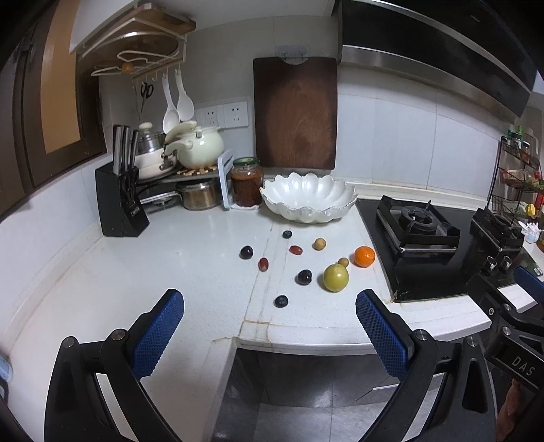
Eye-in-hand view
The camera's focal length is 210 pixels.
Should the photographer's focus distance for the sauce jar at (247, 186) be set farther or nearer compared with that for the yellow-green apple at (336, 278)? Return JSON.
=> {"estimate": "farther"}
To photograph it on a seamless paper sweep, which of the yellow-green apple at (336, 278) or the cutting board at (295, 112) would need the shorter sheet? Return JSON.
=> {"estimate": "the yellow-green apple"}
If a cursor that belongs on the sauce jar at (247, 186) sat on the knife block at (119, 200) instead, which way would it be off, right or left? Return JSON.
=> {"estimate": "left"}
If a lid made to fit the sauce jar at (247, 186) were put over the cutting board at (295, 112), would it be too small? Return JSON.
=> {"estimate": "yes"}
